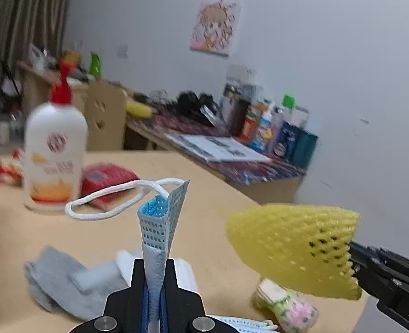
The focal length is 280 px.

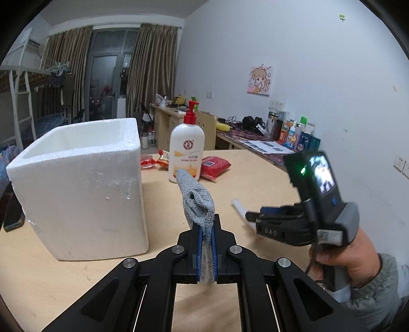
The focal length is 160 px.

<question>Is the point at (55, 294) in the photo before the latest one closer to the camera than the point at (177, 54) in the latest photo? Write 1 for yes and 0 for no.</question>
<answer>1</answer>
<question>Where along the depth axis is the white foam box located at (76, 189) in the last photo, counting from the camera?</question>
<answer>0.114m</answer>
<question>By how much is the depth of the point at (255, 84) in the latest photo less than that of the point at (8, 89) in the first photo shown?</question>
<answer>1.006m</answer>
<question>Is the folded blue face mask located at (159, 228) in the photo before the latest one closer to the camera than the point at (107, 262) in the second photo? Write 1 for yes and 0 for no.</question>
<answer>1</answer>
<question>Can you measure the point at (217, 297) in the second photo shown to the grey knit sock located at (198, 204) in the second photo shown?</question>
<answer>0.142m</answer>
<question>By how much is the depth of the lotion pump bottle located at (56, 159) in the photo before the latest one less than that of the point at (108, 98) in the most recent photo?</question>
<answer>2.395m</answer>
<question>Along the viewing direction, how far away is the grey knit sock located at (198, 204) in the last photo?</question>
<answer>0.115m</answer>
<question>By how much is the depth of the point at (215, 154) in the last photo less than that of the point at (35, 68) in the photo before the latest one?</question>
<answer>1.530m</answer>
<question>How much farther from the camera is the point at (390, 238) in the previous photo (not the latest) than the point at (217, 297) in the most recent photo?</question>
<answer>0.756m</answer>
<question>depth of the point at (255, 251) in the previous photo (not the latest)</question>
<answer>0.197m</answer>
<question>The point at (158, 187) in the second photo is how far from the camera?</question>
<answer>0.360m</answer>
